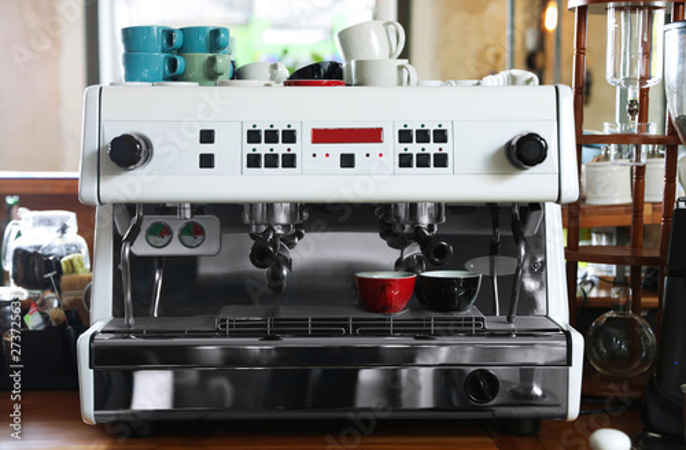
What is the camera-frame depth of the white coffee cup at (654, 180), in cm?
199.2
